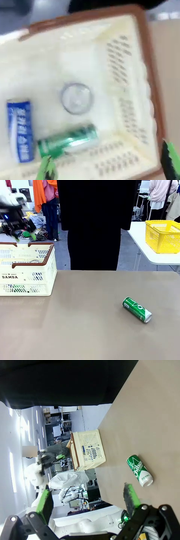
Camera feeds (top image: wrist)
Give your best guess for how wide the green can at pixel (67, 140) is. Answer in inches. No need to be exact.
2 in
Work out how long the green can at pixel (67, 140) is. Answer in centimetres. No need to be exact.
13 cm
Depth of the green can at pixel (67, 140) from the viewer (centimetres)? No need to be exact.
40 cm
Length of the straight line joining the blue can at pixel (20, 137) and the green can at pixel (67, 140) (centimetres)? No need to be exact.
10 cm
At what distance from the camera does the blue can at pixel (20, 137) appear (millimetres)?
367 mm
